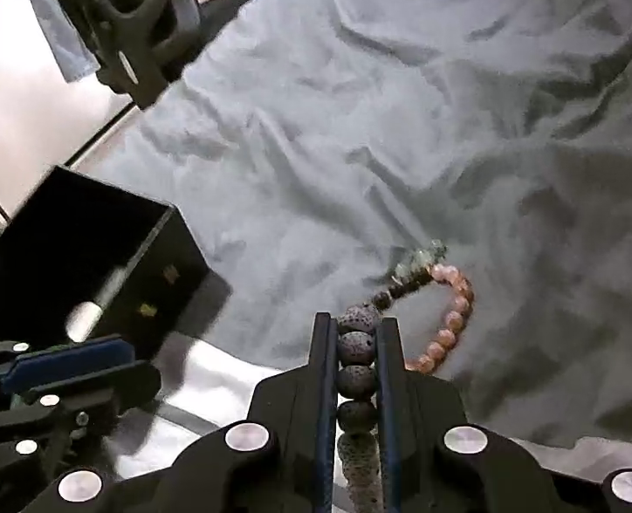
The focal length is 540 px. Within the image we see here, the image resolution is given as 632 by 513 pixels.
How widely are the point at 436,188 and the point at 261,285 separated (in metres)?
0.115

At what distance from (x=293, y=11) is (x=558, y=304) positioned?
38.5cm

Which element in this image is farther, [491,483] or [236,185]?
[236,185]

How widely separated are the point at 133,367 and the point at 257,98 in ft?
0.955

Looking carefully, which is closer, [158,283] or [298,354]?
[298,354]

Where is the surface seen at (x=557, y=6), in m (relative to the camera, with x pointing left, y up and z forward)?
(-0.191, 0.197, 0.365)

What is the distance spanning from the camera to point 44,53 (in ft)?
6.250

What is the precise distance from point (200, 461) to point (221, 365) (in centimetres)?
21.3

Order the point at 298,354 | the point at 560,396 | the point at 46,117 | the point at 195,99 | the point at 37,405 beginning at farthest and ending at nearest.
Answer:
the point at 46,117, the point at 195,99, the point at 298,354, the point at 560,396, the point at 37,405

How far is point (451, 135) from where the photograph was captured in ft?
1.129

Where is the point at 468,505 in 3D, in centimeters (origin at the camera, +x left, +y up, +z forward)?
(-2.1, -3.7, 7.0)

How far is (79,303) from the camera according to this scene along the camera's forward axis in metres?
0.355

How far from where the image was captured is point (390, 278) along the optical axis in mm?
283

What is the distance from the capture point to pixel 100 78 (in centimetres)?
156.6

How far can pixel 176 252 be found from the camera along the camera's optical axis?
319 mm

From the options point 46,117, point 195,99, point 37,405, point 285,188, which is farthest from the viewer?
point 46,117

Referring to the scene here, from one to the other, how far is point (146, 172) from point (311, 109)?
0.142m

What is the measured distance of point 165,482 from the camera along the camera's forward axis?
2.94 inches

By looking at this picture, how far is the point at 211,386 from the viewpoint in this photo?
11.02 inches

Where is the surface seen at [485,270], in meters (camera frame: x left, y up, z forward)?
(-0.081, -0.008, 0.250)

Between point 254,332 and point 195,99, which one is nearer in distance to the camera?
point 254,332

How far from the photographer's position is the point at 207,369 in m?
0.289

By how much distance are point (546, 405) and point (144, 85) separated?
153.2 centimetres
